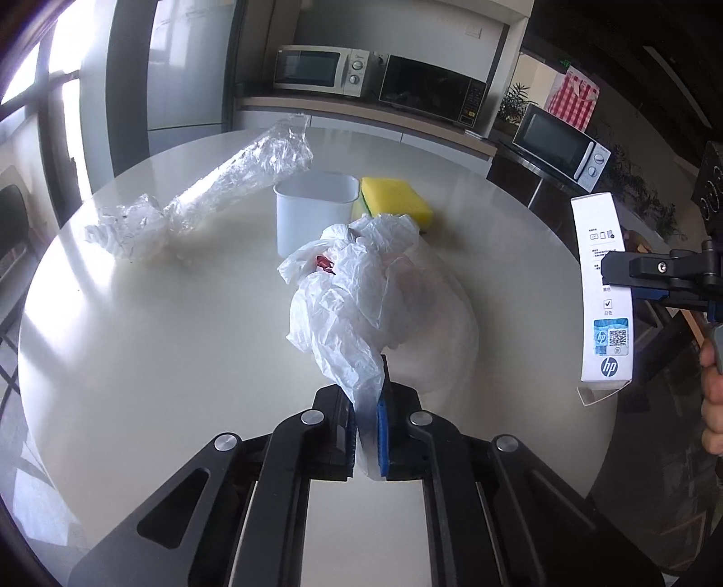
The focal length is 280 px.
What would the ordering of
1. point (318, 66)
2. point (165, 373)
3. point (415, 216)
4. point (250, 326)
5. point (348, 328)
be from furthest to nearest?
point (318, 66) > point (415, 216) > point (250, 326) > point (165, 373) > point (348, 328)

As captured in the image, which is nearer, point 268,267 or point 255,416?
point 255,416

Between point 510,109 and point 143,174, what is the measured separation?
1704mm

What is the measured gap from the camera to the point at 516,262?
289 mm

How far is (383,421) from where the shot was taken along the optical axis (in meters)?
0.080

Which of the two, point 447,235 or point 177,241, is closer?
point 177,241

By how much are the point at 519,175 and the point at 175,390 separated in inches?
55.56

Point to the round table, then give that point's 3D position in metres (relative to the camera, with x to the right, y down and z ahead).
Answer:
(181, 338), at (-0.114, 0.025, 0.144)

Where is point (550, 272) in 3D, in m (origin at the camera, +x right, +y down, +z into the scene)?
(0.235, -0.033, 0.295)

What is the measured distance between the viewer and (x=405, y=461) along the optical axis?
67 millimetres

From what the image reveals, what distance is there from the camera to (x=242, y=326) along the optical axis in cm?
16.2

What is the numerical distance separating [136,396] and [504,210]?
515 millimetres

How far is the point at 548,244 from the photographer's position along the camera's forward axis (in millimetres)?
362

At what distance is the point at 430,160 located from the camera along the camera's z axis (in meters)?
0.520

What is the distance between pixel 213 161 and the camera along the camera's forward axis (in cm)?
34.4

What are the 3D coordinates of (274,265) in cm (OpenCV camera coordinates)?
(-7.0, -2.6, 20.5)

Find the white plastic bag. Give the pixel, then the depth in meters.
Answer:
(379, 289), 0.115 meters

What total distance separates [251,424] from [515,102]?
1787mm

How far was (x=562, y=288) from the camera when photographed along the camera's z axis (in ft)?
0.909
